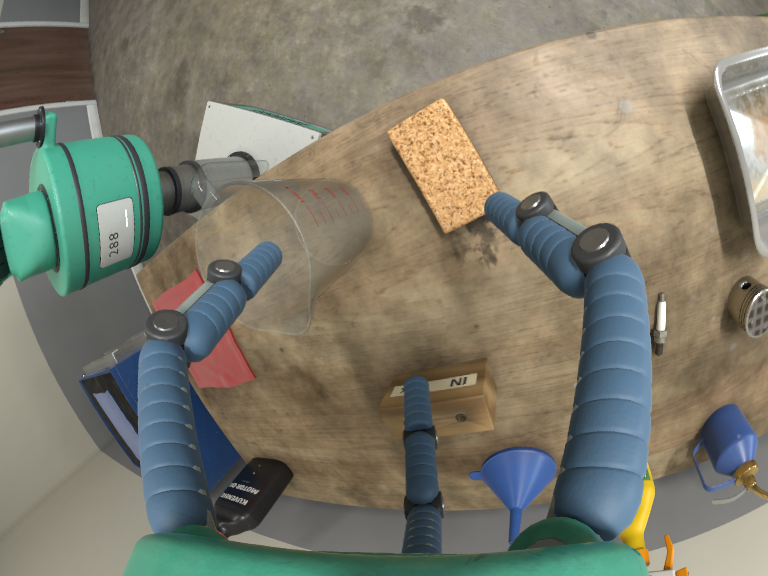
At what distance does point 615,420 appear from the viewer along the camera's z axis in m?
0.039

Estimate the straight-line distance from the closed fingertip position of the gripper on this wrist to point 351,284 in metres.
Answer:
0.214

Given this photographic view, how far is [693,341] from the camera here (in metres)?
0.255

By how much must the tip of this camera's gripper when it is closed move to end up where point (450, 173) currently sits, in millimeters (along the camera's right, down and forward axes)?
(53, -103, 102)

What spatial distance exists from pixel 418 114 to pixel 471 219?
0.346 ft

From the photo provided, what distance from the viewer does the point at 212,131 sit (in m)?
1.002

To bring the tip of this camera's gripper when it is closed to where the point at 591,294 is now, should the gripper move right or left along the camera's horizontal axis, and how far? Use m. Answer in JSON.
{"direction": "right", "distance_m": 0.040}

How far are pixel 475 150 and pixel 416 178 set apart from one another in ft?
0.193

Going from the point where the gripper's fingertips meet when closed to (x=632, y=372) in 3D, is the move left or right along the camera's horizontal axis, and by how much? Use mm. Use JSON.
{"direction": "right", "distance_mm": 38}

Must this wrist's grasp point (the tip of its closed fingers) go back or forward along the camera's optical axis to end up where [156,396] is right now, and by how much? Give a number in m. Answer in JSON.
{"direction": "back", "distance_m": 0.103}

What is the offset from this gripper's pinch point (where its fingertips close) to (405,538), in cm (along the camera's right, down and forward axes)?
(0.3, 9.8, -6.3)

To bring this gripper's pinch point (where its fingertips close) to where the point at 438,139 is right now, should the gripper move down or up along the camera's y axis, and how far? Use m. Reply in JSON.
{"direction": "up", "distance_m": 0.132}

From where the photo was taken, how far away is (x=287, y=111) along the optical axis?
1213 millimetres

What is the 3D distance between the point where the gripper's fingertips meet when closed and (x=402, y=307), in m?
0.200

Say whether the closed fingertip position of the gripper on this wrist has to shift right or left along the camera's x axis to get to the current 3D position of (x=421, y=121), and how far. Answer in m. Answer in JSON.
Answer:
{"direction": "right", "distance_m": 0.028}

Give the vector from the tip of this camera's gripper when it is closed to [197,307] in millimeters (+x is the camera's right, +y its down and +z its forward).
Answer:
(-68, 4, -70)

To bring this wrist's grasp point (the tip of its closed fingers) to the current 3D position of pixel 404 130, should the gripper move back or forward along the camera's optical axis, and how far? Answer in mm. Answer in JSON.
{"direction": "forward", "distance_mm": 100}

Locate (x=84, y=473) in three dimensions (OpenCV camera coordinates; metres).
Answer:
(-1.695, 1.050, 1.055)

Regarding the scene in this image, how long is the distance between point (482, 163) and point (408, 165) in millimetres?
66

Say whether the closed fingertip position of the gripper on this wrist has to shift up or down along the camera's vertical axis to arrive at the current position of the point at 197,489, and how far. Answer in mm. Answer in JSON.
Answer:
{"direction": "down", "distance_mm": 40}
